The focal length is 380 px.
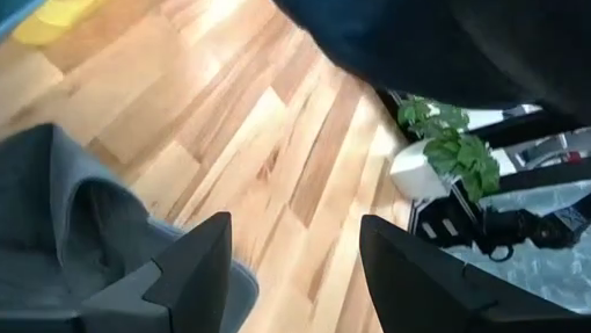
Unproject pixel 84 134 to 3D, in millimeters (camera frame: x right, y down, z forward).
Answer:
(-152, -23, 259)

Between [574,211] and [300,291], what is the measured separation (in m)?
0.607

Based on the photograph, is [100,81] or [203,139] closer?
[100,81]

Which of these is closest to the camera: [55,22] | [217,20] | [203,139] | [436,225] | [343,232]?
[55,22]

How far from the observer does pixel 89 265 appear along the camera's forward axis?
0.212 m

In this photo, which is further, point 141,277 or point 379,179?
point 379,179

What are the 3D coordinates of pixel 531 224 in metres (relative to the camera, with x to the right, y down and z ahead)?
(0.454, 0.112, 0.753)

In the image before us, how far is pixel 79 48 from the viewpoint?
0.893 ft

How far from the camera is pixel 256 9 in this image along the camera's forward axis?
44.5 centimetres

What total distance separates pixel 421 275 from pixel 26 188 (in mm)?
212

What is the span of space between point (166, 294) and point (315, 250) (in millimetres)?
369

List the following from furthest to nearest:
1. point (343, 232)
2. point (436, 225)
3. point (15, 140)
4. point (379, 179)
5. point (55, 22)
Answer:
point (436, 225) > point (379, 179) > point (343, 232) > point (55, 22) > point (15, 140)

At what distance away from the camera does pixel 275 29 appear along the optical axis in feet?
1.521

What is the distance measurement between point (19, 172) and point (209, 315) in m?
0.177

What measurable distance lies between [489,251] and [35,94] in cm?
83.8

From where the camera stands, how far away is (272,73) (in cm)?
43.8

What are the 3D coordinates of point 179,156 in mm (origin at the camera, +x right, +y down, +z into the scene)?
(-100, -9, 316)

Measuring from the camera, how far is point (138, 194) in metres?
0.279

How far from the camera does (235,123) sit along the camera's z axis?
0.375 metres

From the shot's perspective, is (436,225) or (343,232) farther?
(436,225)

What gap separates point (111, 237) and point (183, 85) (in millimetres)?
171

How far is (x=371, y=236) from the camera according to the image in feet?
0.326

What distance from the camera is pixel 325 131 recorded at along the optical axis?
48.9 cm
